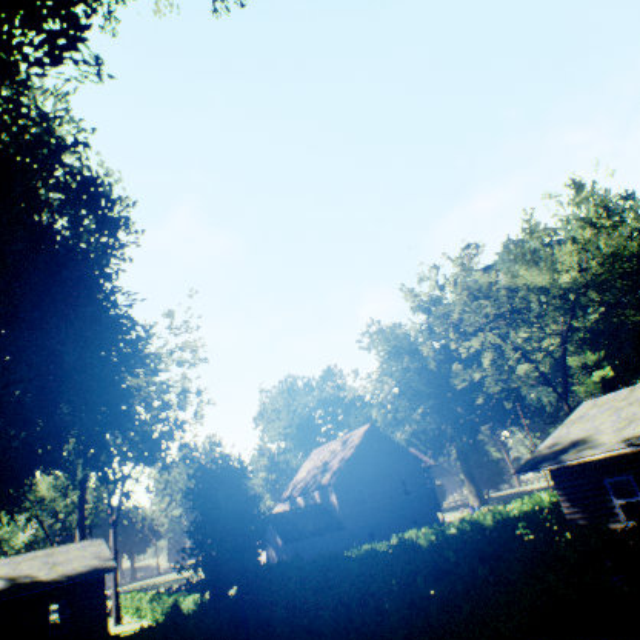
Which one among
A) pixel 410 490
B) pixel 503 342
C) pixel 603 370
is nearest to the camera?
pixel 503 342

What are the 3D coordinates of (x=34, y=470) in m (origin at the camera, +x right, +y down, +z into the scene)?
(-17.22, 9.08, 28.53)

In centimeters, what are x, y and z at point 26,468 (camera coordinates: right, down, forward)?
(-1800, 915, 2901)

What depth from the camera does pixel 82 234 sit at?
2073 cm

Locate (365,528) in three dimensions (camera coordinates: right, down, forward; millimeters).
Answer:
(3727, 17703, 41505)

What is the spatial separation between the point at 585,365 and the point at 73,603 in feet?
188

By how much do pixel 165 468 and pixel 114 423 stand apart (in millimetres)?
18430

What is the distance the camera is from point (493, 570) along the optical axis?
11.2m

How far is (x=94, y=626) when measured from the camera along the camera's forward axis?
88.8 feet

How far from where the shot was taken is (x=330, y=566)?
16.6 metres

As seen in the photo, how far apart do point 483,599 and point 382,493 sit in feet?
112

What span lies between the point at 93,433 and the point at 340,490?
75.0ft

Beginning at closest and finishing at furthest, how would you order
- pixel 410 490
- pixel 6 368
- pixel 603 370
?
1. pixel 6 368
2. pixel 410 490
3. pixel 603 370

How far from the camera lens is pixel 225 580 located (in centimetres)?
1961

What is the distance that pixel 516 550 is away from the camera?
35.2ft

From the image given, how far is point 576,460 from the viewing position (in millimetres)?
17802

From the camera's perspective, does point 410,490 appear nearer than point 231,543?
No

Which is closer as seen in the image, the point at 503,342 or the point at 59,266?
the point at 59,266

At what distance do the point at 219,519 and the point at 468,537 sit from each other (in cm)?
1137

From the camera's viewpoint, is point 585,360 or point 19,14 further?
point 585,360

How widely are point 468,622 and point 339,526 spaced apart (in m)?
30.8

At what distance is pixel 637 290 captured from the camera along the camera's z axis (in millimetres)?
60284

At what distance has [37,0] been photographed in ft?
43.0
